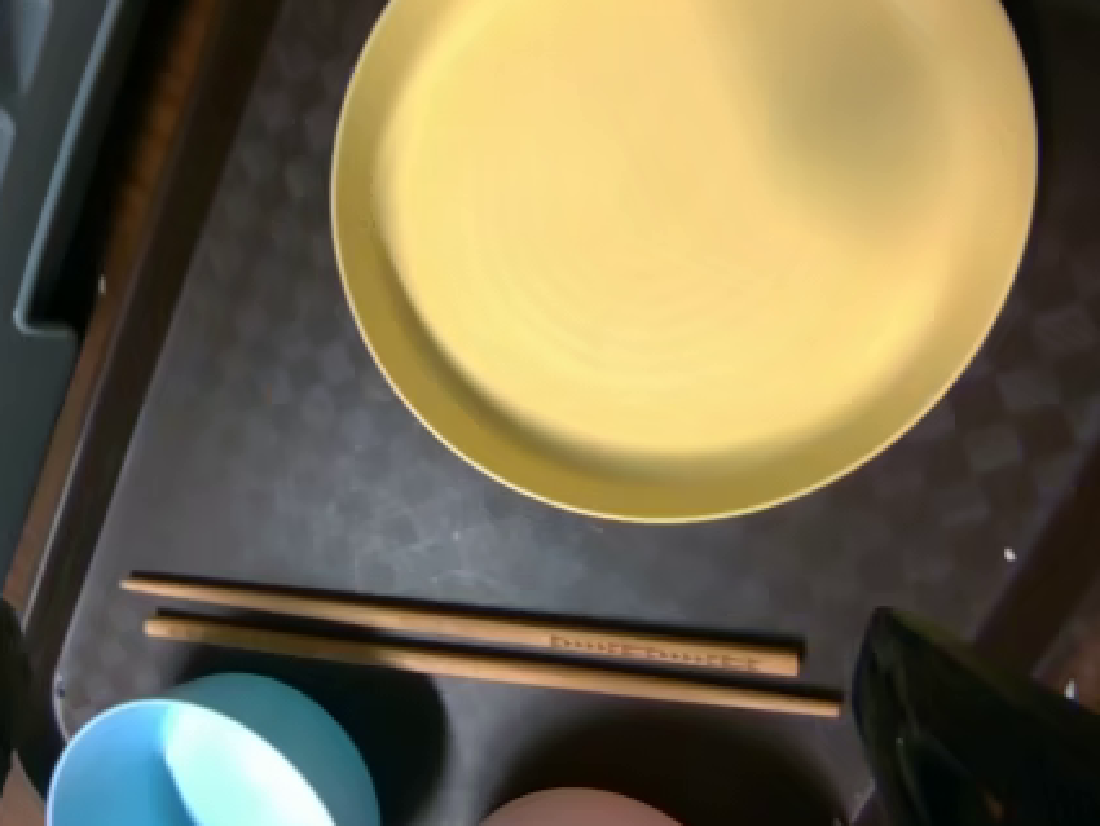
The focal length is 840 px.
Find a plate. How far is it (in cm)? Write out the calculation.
Location: (684, 192)
Edges: (332, 214), (1031, 214)
Size in the image = 1031 − 332 = 699 px
Actual size ≈ 18.7 cm
Distance = focal length × actual size ÷ size in the image = 840 × 18.7 ÷ 699 = 22.5 cm
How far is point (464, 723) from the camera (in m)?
0.286
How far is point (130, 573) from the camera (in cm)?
32.4
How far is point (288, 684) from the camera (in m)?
0.305
